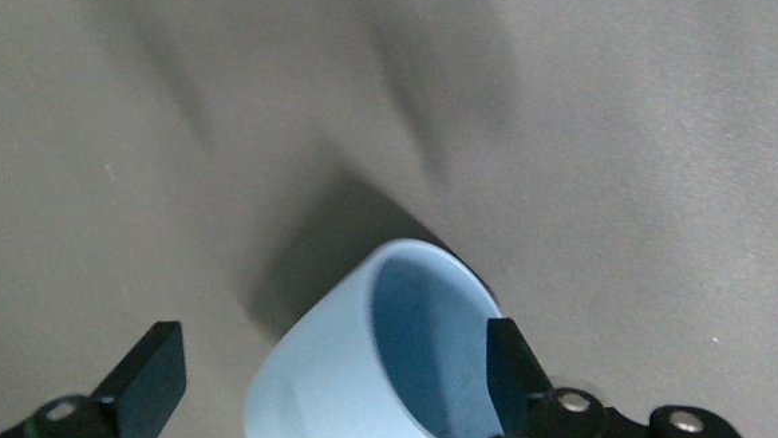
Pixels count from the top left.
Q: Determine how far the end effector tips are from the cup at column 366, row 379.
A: 1.2 cm
